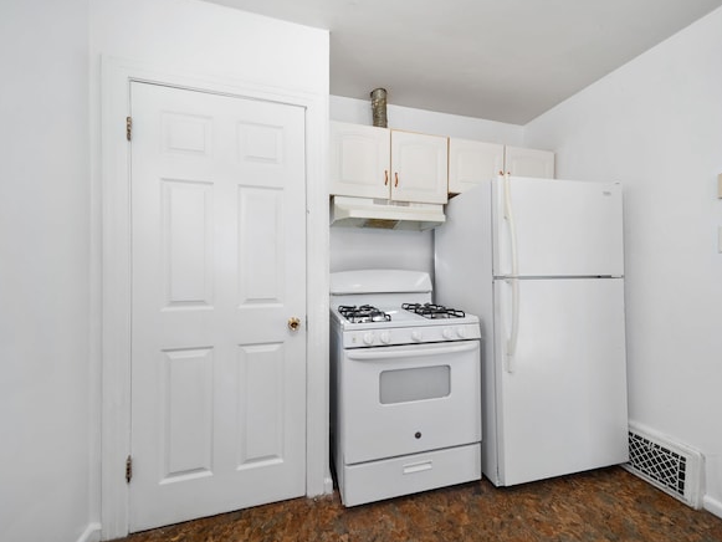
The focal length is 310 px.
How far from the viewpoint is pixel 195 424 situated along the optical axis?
1.54 m

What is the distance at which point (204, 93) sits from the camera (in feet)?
5.16

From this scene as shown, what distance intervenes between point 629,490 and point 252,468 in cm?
204

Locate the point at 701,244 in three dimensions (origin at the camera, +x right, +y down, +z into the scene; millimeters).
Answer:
(1762, -136, 1537)

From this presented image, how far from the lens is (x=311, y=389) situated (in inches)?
66.0

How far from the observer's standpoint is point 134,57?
1.49m

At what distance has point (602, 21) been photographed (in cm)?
161

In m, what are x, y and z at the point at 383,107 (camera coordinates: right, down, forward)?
(0.17, -1.18, 2.27)

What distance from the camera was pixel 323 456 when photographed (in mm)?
1679

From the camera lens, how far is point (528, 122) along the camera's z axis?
9.01 feet

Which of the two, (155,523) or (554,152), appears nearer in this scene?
(155,523)

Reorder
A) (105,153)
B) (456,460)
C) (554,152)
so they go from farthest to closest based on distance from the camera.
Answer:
(554,152)
(456,460)
(105,153)

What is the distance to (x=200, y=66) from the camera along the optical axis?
157cm

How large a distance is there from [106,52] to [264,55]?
687mm

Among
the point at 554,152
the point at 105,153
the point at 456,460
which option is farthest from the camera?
the point at 554,152

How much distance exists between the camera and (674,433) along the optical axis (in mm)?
1634

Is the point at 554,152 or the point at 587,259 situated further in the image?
the point at 554,152

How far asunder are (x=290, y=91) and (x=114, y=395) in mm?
1698

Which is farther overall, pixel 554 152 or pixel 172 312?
pixel 554 152

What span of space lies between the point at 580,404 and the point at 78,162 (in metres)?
2.76

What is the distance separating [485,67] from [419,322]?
5.71ft

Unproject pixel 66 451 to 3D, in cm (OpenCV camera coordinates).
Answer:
(-117, 73, 129)

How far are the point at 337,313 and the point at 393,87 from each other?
170cm
